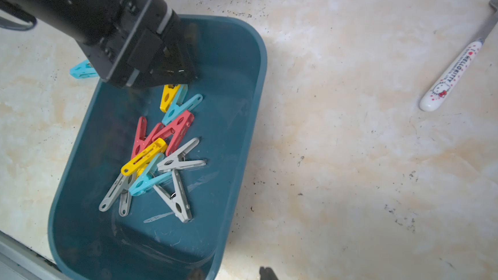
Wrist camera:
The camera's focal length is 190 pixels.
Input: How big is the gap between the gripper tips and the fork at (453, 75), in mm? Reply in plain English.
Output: Straight-line range from the fingertips to the fork at (453, 75): 258 mm.
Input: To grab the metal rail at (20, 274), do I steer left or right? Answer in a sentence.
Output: Compared with the jaws, the metal rail at (20, 274) is off to the left.
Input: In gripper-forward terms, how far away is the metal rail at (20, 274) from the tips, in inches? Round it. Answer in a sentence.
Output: Projected onto the approach axis, the distance from the fingertips to the metal rail at (20, 274) comes to 3 in.
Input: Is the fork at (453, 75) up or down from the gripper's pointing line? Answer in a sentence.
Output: In the gripper frame, pointing straight at the fork at (453, 75) requires the gripper to move up.
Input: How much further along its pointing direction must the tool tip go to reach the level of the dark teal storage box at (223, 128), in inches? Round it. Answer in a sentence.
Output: Measured along the approach axis, the fingertips are short of the dark teal storage box at (223, 128) by 6 in.
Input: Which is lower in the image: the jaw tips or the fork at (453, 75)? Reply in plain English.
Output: The jaw tips are lower in the image.
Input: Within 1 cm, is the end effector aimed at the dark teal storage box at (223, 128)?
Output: no
